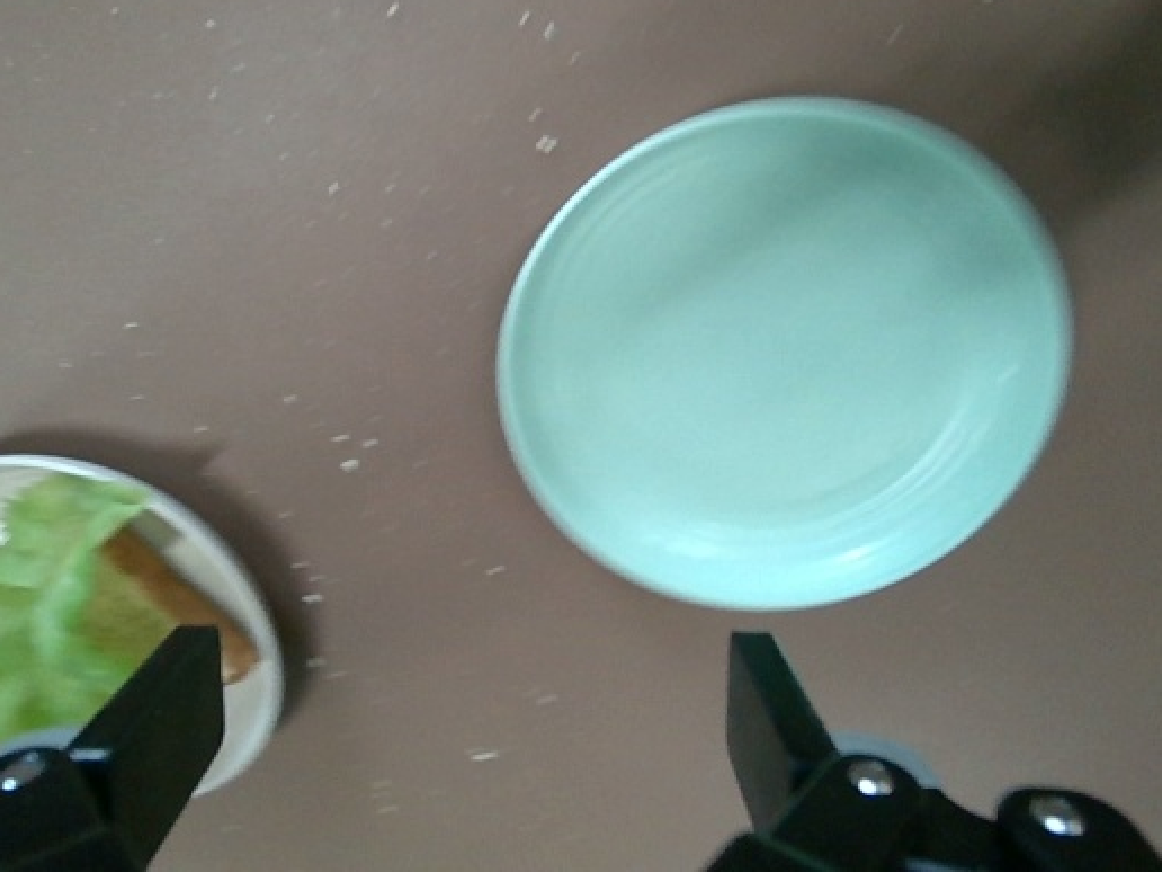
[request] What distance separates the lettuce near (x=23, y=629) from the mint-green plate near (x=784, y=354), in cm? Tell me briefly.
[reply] I'd say 36.2 cm.
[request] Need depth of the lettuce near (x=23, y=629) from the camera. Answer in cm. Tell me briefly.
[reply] The lettuce near (x=23, y=629) sits about 39.8 cm away.
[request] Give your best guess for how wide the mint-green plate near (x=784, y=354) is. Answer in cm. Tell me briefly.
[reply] Best guess: 20.0 cm.
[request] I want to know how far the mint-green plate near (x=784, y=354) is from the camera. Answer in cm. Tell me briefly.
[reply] The mint-green plate near (x=784, y=354) sits about 33.3 cm away.
